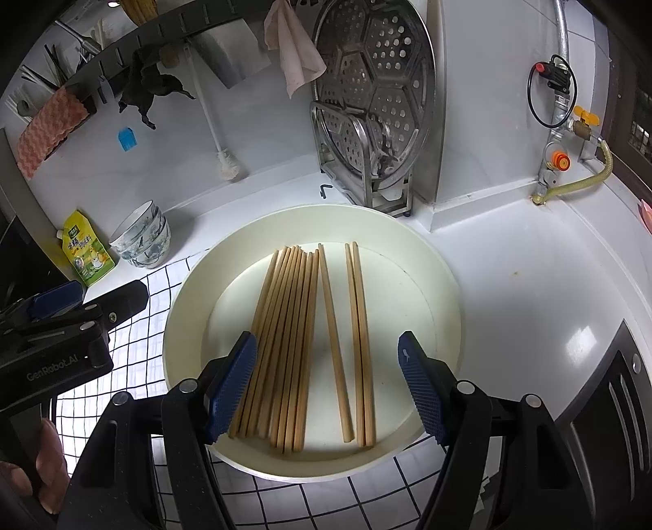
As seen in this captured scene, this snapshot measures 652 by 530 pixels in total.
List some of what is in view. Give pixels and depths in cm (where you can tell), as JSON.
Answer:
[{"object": "cream basin", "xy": [444, 285], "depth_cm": 22.3}, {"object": "yellow pouch", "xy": [83, 255]}]

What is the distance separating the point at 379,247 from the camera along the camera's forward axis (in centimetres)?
30.7

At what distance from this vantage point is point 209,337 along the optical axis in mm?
274

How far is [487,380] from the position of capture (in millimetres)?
216

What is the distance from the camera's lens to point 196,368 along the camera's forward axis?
9.47 inches

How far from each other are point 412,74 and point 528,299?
0.311 m

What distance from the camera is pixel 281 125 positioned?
424 millimetres

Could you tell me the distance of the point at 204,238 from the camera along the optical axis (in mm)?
437

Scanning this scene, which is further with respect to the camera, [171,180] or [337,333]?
[171,180]

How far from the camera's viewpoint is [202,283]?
27.9 cm

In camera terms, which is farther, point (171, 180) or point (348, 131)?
point (171, 180)

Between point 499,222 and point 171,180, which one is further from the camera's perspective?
point 171,180

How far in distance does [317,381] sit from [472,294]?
0.715ft

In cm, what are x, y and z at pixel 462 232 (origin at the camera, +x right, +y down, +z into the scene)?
(21.4, -7.3, 35.0)

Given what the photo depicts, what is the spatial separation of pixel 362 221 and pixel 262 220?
12.5cm

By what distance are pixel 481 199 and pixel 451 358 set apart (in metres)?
0.296

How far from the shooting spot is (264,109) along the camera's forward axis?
0.385 metres

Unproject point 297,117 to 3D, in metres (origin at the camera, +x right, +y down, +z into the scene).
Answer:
(-0.059, -0.319, 0.421)
